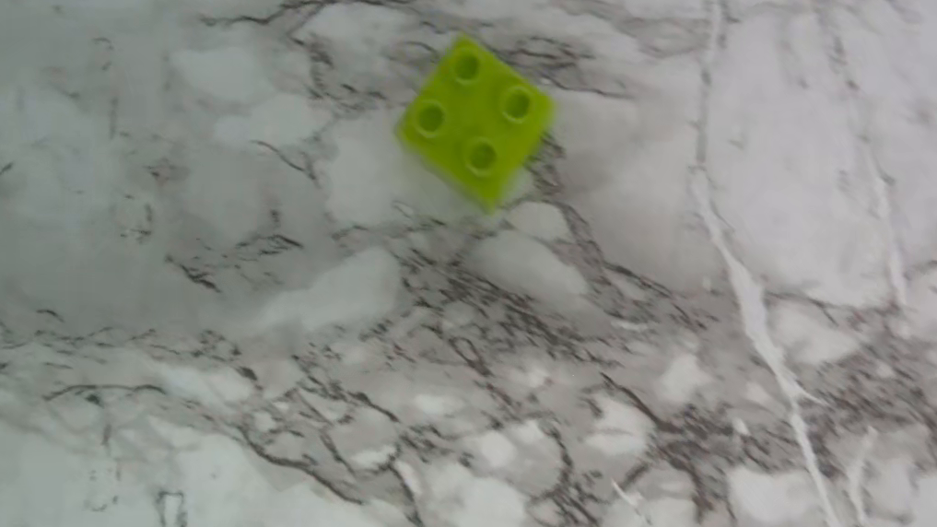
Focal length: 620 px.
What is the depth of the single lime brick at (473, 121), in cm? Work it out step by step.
Real size ≈ 3.3 cm
Edge pixels: (423, 84), (529, 163)
Size in pixels = √((529 − 423)² + (163 − 84)²) = 132 px
Distance from the camera = focal length × real size / size in pixels = 620 × 3.3 / 132 = 15.5 cm
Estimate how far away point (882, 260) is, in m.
0.189
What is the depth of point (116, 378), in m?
0.165
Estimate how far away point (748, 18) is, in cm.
18.9
